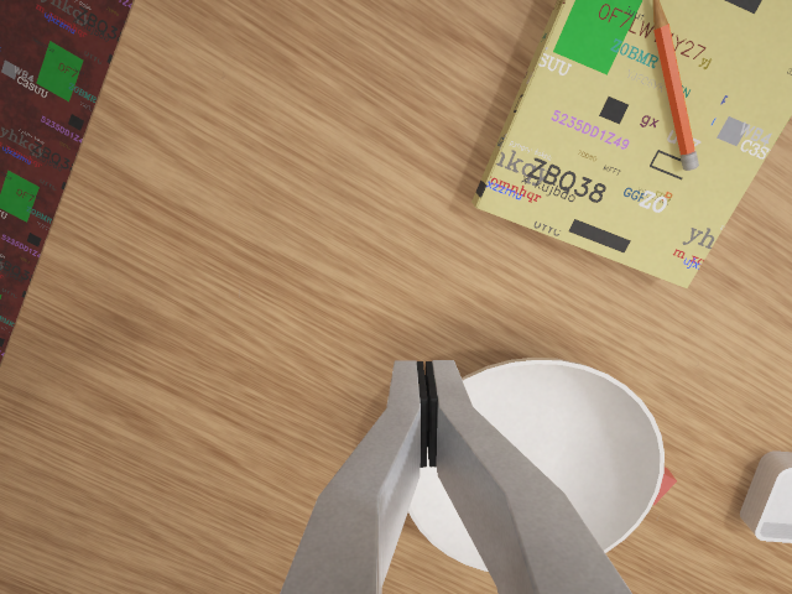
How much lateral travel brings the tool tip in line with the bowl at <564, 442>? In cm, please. right by 12.8 centimeters
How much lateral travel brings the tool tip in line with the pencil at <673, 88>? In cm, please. right by 15.4 centimeters
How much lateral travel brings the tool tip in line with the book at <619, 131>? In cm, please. right by 12.9 centimeters
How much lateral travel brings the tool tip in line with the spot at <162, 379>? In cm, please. left by 18.9 centimeters
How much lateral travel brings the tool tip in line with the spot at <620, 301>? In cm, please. right by 15.7 centimeters
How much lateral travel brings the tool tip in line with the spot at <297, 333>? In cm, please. left by 8.1 centimeters
